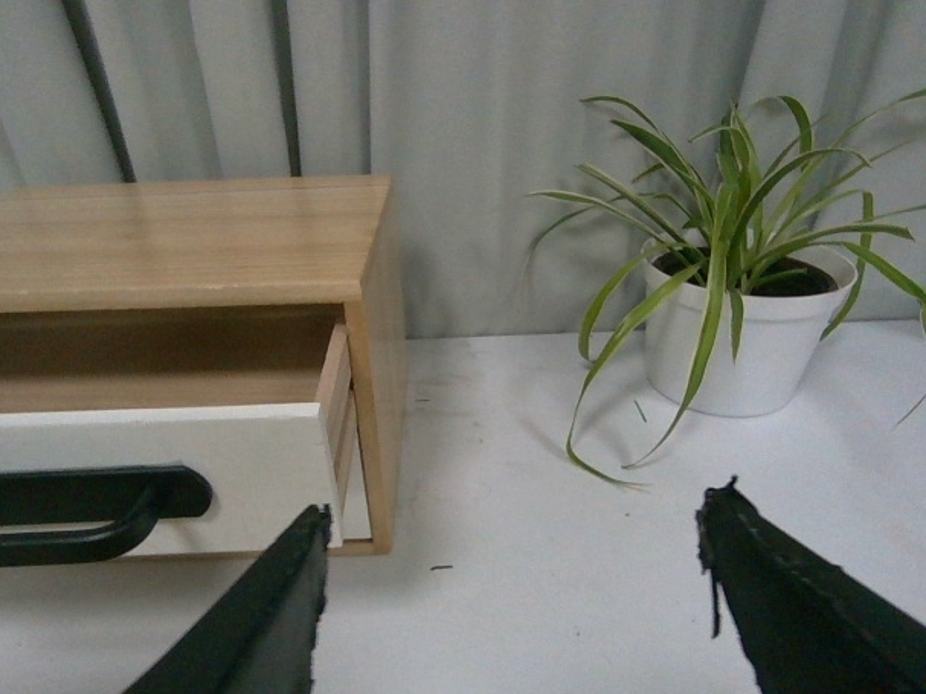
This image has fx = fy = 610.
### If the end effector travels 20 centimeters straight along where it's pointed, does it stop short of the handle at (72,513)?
No.

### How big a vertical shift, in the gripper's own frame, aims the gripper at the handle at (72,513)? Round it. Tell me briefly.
I'd say 12 centimeters down.

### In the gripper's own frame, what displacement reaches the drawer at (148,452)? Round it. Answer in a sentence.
It's 13 centimeters left, 9 centimeters down and 13 centimeters forward in the gripper's frame.

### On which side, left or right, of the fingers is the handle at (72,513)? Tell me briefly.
From what I can see, left.

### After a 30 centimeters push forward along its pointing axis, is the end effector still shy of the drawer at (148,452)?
No.

